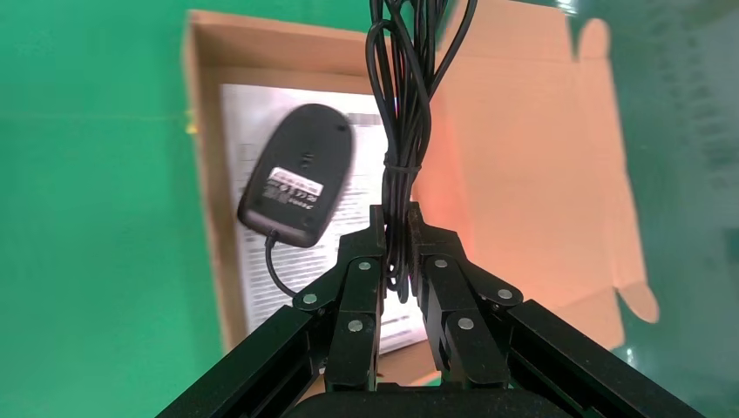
Looking at this photo, what's the depth of the box near (202, 174) in m? Answer: 0.235 meters.
Looking at this photo, what's the depth of the printed white sheet near (235, 131) in m? Answer: 0.263 meters.
Looking at this photo, what's the depth of the mouse near (300, 174) in m? Answer: 0.258 meters.
Looking at this photo, what's the depth of the spot at pixel (241, 224) in m? Answer: 0.260 meters.
Looking at this photo, what's the depth of the spot at pixel (65, 323) in m? Answer: 0.205 meters.
Looking at this photo, what's the depth of the spot at pixel (514, 326) in m? Answer: 0.093 meters.
For the log: distance between the printed white sheet near (235, 131) and the mouse near (300, 174) in m? Answer: That's roughly 0.056 meters.
